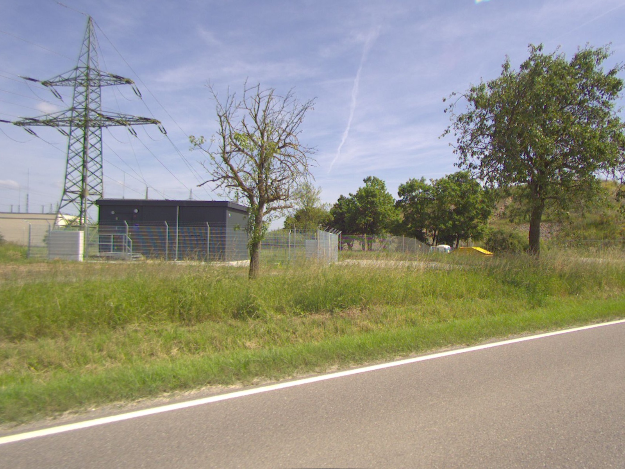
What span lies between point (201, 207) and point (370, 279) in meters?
18.4

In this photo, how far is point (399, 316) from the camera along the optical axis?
7.45 meters

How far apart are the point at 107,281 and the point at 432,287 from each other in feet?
22.5

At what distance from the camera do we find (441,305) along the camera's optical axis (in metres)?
8.58

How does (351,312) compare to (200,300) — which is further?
(351,312)

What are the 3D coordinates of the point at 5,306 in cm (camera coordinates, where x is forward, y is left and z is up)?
(562, 433, -99)

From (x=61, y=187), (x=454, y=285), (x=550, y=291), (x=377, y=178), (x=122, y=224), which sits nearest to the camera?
(x=454, y=285)

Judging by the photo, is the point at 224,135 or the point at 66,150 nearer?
the point at 224,135

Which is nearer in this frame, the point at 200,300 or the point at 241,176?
the point at 200,300

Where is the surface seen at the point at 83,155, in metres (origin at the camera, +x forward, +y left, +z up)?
(40.32, 23.32, 7.68)

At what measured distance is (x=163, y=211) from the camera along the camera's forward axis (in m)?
25.3

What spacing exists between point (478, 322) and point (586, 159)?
308 inches

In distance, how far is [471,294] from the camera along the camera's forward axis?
936cm

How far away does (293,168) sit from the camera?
8827 millimetres

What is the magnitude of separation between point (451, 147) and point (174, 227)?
1845 cm

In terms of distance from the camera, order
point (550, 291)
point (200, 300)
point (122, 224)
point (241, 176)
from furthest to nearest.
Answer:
point (122, 224)
point (550, 291)
point (241, 176)
point (200, 300)

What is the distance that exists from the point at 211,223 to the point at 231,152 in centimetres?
1756

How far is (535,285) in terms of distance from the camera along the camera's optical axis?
1054cm

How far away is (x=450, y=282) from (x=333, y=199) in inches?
2420

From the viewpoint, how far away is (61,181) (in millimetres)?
40350

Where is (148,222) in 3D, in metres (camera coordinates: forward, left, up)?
(25.42, 10.60, 0.72)

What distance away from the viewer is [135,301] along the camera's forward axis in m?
6.49

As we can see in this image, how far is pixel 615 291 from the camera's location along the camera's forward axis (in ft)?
39.4
